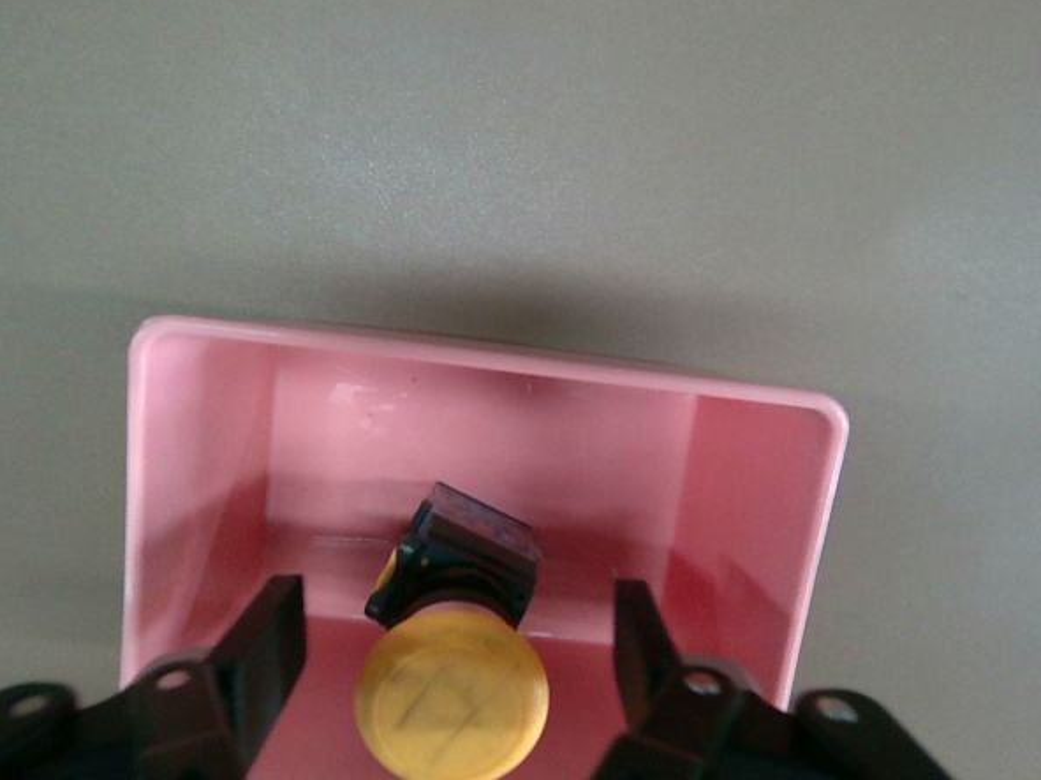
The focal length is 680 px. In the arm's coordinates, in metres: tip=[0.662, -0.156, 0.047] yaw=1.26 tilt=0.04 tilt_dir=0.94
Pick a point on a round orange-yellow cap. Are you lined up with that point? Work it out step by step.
Round orange-yellow cap: at (455, 698)
Where the gripper would land: (465, 608)
Gap right in the picture ≈ -0.002 m
Gap up in the picture ≈ -0.003 m
Picture right, in the arm's axes = (cos(yaw), sin(yaw)) = (cos(1.26), sin(1.26)) = (0.306, 0.952)
Picture up, in the arm's axes = (-sin(yaw), cos(yaw)) = (-0.952, 0.306)
Move = gap right · picture right + gap up · picture up = -0.002 · (0.306, 0.952) + (-0.003) · (-0.952, 0.306) = (0.002, -0.003) m
New position = tip + move = (0.662, -0.156) + (0.002, -0.003) = (0.664, -0.159) m
Distance to move = √(0.002² + (-0.003)²) = 0.004 m
Lined up (within 0.02 m)? 0.004 < 0.02, so yes
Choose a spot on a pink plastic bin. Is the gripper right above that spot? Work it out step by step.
Pink plastic bin: at (208, 465)
Where the gripper would land: (465, 608)
Gap right in the picture ≈ -0.062 m
Gap up in the picture ≈ 0.035 m
Picture right, in the arm's axes = (cos(yaw), sin(yaw)) = (cos(1.26), sin(1.26)) = (0.306, 0.952)
Picture up, in the arm's axes = (-sin(yaw), cos(yaw)) = (-0.952, 0.306)
Move = gap right · picture right + gap up · picture up = -0.062 · (0.306, 0.952) + 0.035 · (-0.952, 0.306) = (-0.052, -0.048) m
New position = tip + move = (0.662, -0.156) + (-0.052, -0.048) = (0.610, -0.204) m
Distance to move = √((-0.052)² + (-0.048)²) = 0.071 m
Lined up (within 0.02 m)? 0.071 ≥ 0.02, so no
